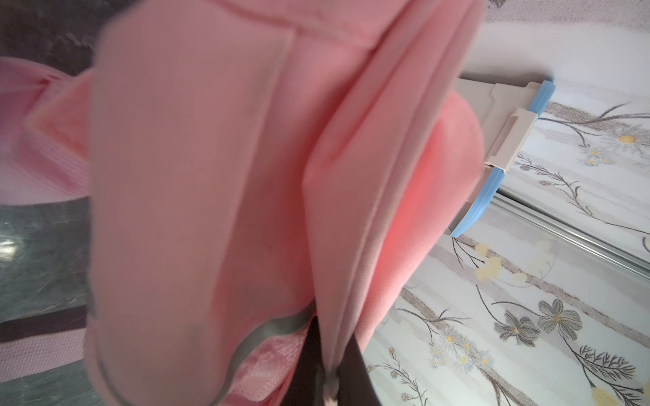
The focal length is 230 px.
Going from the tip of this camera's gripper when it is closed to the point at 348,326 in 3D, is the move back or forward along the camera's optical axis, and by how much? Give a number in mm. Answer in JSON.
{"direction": "back", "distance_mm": 18}

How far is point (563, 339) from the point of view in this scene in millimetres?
609

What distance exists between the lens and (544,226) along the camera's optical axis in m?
0.68

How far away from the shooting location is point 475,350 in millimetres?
682

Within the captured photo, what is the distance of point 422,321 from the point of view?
0.76 m

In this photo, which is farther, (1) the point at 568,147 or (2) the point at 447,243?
(2) the point at 447,243

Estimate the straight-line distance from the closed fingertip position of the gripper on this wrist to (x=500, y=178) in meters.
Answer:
0.37

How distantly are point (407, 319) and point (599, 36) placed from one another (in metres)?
0.76

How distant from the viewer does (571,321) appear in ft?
2.01

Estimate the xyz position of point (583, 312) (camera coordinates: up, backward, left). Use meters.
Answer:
(-0.280, -0.607, -0.679)

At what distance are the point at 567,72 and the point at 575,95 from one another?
0.05 metres

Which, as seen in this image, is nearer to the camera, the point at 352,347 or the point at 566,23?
the point at 352,347

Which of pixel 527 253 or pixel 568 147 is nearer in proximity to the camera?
pixel 568 147

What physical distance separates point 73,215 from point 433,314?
33.80 inches

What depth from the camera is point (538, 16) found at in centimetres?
29.3

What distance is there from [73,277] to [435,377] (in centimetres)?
88.3

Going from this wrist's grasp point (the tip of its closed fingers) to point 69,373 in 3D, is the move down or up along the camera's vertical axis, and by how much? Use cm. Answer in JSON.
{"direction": "down", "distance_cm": 6.0}

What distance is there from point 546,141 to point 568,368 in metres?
0.56

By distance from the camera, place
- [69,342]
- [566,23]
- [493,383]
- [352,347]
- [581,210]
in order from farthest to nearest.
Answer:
[493,383], [581,210], [566,23], [69,342], [352,347]

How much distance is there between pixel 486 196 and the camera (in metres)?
0.35

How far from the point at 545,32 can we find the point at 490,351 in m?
0.74

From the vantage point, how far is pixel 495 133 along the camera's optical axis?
369 mm

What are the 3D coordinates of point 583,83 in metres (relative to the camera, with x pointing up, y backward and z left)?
(0.164, -0.338, -0.377)

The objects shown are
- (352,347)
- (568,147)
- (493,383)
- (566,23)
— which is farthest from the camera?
(493,383)

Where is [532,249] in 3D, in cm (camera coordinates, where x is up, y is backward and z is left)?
(-13.8, -68.7, -61.0)

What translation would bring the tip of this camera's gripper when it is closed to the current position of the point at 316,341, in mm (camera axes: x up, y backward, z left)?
(6, 19, 5)

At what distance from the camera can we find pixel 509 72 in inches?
15.06
